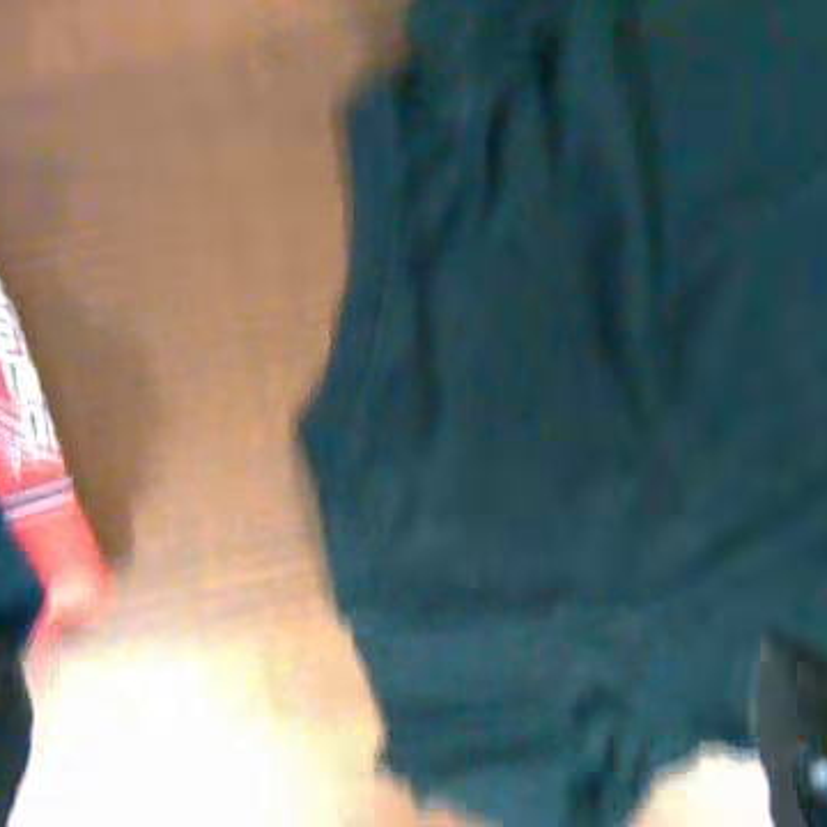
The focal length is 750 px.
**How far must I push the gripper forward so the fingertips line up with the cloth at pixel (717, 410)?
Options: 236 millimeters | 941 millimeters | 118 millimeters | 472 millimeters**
236 millimeters

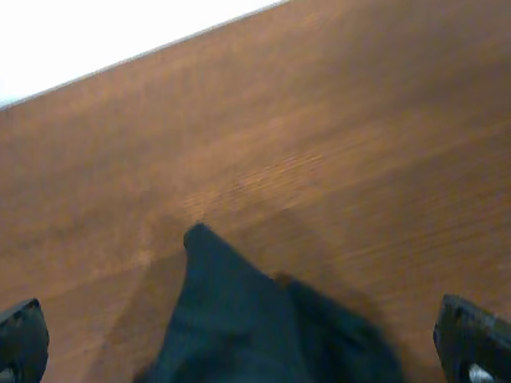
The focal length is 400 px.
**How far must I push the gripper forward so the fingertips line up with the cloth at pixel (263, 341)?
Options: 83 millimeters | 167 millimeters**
83 millimeters

